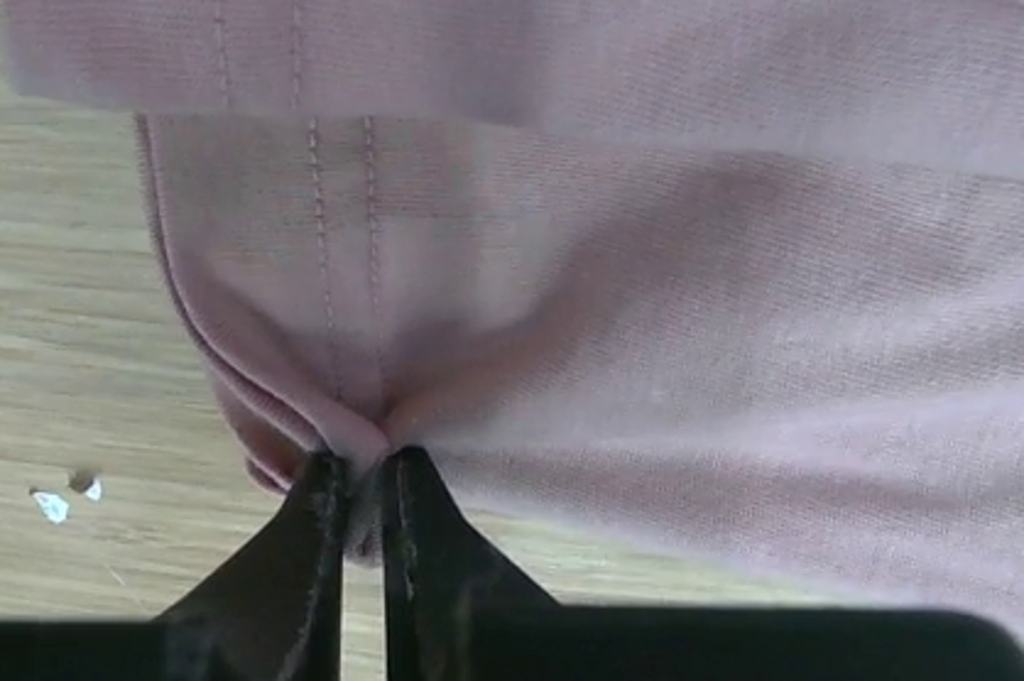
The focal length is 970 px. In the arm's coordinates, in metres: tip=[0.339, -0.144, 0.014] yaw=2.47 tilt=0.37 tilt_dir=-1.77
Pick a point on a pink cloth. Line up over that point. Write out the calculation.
Pink cloth: pixel (662, 138)
Going straight down, the gripper lands at: (376, 451)
Error right in the picture ≈ 0.035 m
Error up in the picture ≈ 0.055 m
Picture right, in the arm's axes = (cos(yaw), sin(yaw)) = (cos(2.47), sin(2.47)) = (-0.783, 0.622)
Picture up, in the arm's axes = (-sin(yaw), cos(yaw)) = (-0.622, -0.783)
Move = error right × picture right + error up × picture up = 0.035 × (-0.783, 0.622) + 0.055 × (-0.622, -0.783) = (-0.062, -0.021) m
New position = tip + move = (0.339, -0.144) + (-0.062, -0.021) = (0.277, -0.165) m
Distance to move = √((-0.062)² + (-0.021)²) = 0.065 m
Lined up before the move (within 0.02 m)? 0.065 ≥ 0.02, so no
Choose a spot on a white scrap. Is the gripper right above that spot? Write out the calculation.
White scrap: pixel (52, 505)
Going straight down, the gripper lands at: (376, 451)
Error right in the picture ≈ -0.060 m
Error up in the picture ≈ -0.022 m
Picture right, in the arm's axes = (cos(yaw), sin(yaw)) = (cos(2.47), sin(2.47)) = (-0.783, 0.622)
Picture up, in the arm's axes = (-sin(yaw), cos(yaw)) = (-0.622, -0.783)
Move = error right × picture right + error up × picture up = -0.060 × (-0.783, 0.622) + (-0.022) × (-0.622, -0.783) = (0.061, -0.020) m
New position = tip + move = (0.339, -0.144) + (0.061, -0.020) = (0.400, -0.164) m
Distance to move = √(0.061² + (-0.020)²) = 0.064 m
Lined up (within 0.02 m)? 0.064 ≥ 0.02, so no
